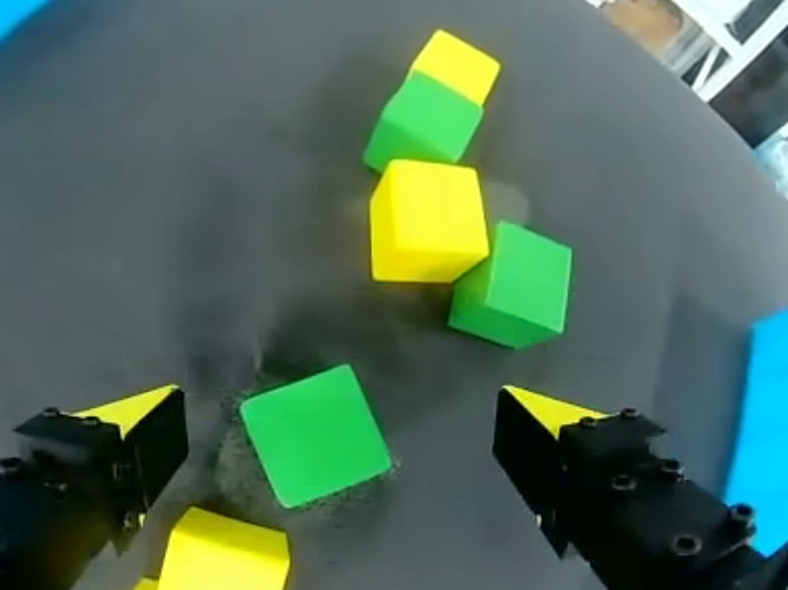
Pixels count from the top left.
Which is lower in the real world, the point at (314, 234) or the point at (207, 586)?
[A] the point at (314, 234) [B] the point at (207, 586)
A
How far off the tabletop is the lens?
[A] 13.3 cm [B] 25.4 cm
A
